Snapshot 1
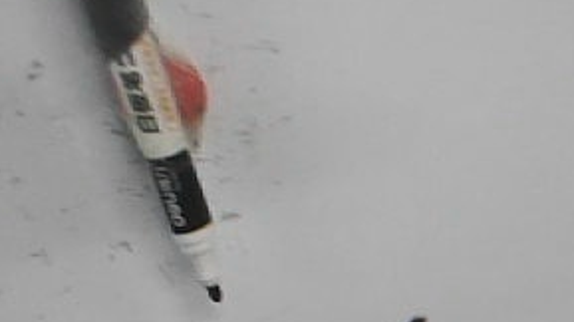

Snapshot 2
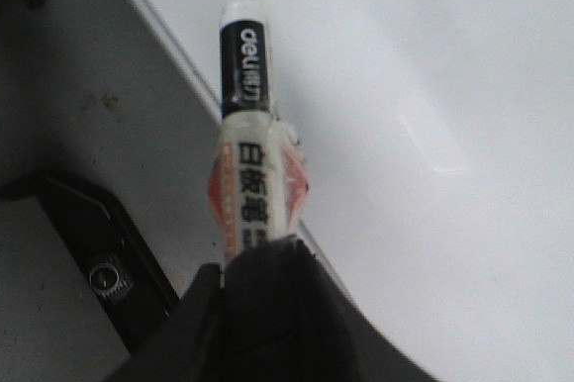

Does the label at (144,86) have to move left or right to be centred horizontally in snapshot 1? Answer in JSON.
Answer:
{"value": "right"}
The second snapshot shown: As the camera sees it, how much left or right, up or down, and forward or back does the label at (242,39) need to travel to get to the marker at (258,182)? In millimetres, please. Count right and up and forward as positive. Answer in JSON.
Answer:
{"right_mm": 4, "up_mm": -39, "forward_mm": -13}
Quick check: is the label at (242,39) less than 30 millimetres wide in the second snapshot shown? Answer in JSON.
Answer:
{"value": true}
